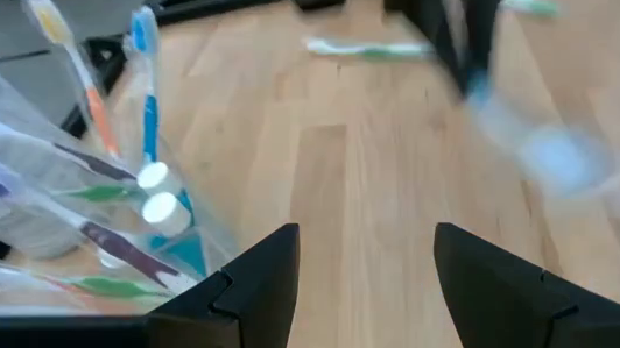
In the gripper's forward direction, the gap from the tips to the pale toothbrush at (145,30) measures 16.6 cm.
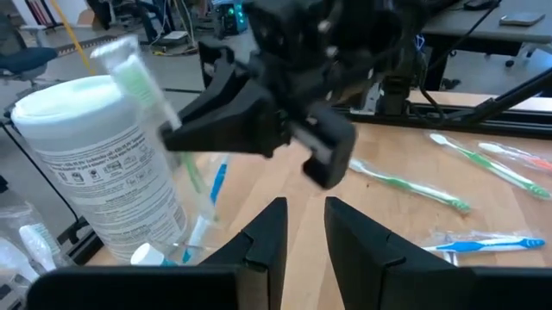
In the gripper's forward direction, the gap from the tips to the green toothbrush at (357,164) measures 33.8 cm.
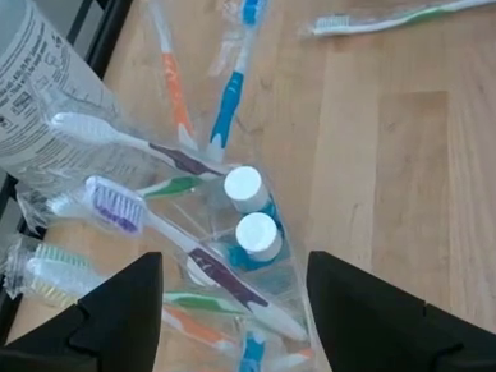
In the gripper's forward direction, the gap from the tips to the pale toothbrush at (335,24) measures 31.8 cm.
